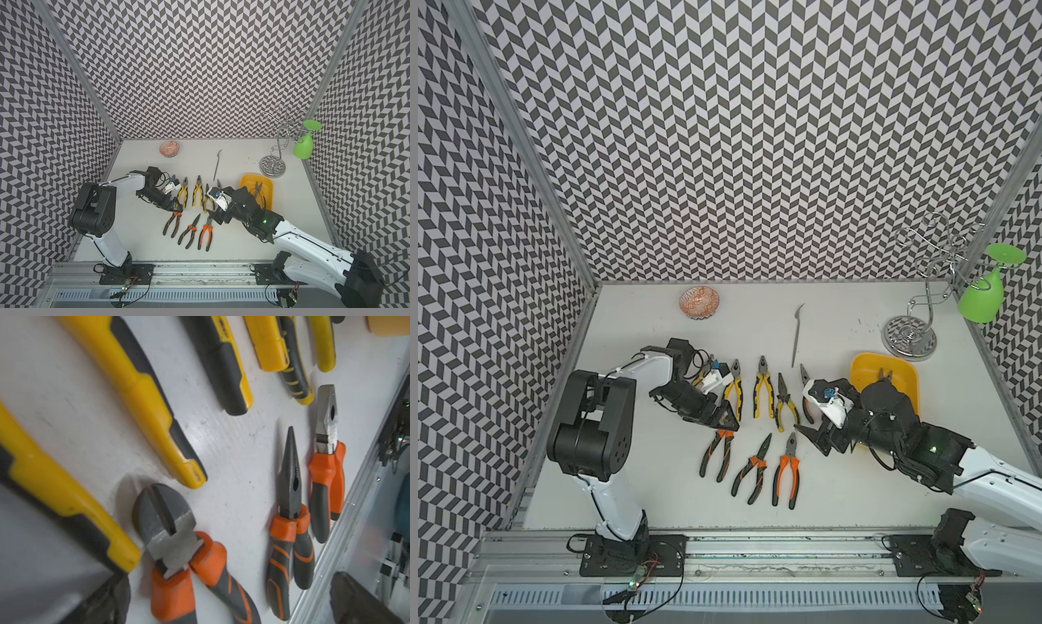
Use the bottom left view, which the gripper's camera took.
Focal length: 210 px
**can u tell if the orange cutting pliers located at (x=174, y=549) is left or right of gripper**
left

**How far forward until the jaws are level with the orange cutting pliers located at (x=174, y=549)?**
about 0.9 centimetres

